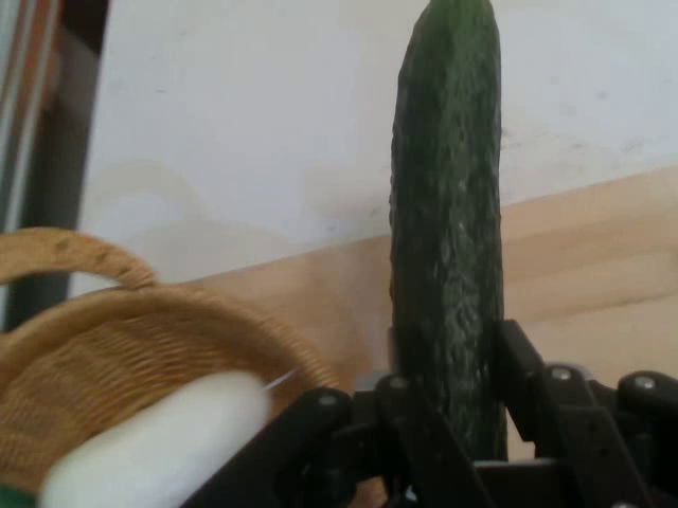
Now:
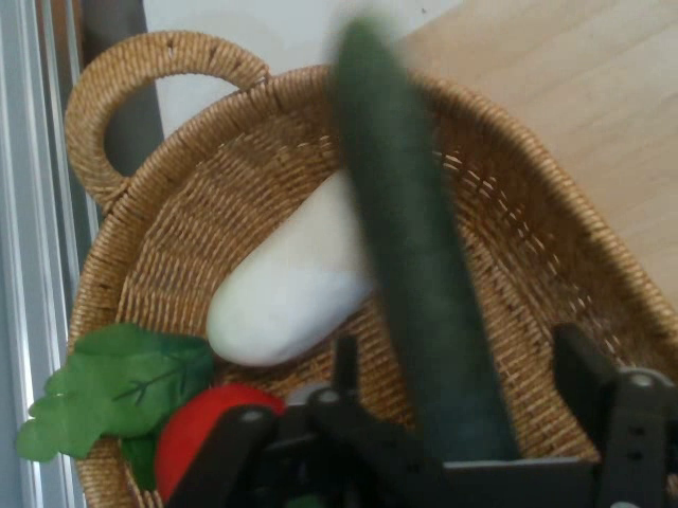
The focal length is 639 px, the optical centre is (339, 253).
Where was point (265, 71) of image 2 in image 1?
[152, 278]
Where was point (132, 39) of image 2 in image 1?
[26, 233]
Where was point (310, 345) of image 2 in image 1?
out of view
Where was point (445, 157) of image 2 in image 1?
hidden
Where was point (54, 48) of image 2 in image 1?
[5, 140]
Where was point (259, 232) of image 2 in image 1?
[124, 396]
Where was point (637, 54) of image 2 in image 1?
hidden
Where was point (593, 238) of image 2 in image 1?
out of view
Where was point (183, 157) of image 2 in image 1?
[61, 326]
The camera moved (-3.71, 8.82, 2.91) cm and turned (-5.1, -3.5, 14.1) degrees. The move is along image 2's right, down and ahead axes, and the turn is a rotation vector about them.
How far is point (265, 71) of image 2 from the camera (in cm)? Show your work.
Match in image 1: (152, 278)
Lens distortion: small
With the camera's turn undone = (152, 278) rotated by (5.1, 3.5, -14.1) degrees = (198, 261)
Disparity in y = 261 - 71 = 190 px
Pixels from centre = 261 - 253 = 8 px
Depth = (focal length * move down - pixels from centre * move ahead) / disparity = (639 * 8.82 - 8 * 2.91) / 190 = (5635.98 - 23.28) / 190 = 5612.7 / 190 = 29.5 cm
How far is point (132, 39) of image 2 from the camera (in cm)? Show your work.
Match in image 1: (26, 233)
Lens distortion: small
With the camera's turn undone = (26, 233) rotated by (5.1, 3.5, -14.1) degrees = (70, 248)
Disparity in y = 248 - 39 = 209 px
Pixels from centre = 248 - 253 = -5 px
Depth = (focal length * move down - pixels from centre * move ahead) / disparity = (639 * 8.82 - (-5) * 2.91) / 209 = (5635.98 - (-14.55)) / 209 = 5650.53 / 209 = 27.0 cm
